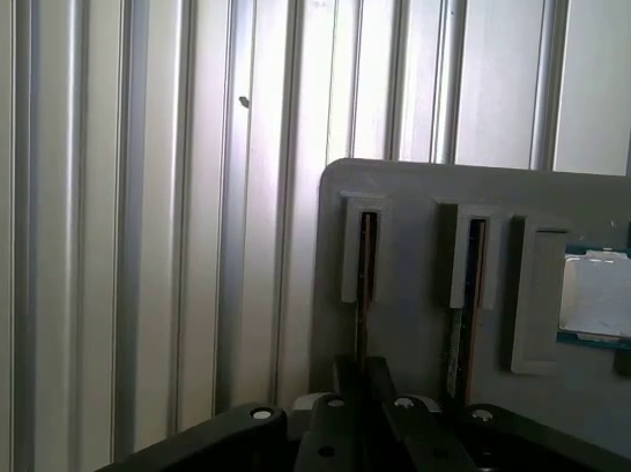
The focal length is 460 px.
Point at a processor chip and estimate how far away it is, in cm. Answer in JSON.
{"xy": [609, 305], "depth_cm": 16.5}
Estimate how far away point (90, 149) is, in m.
0.172
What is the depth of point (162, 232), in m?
0.175
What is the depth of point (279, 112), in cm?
17.2
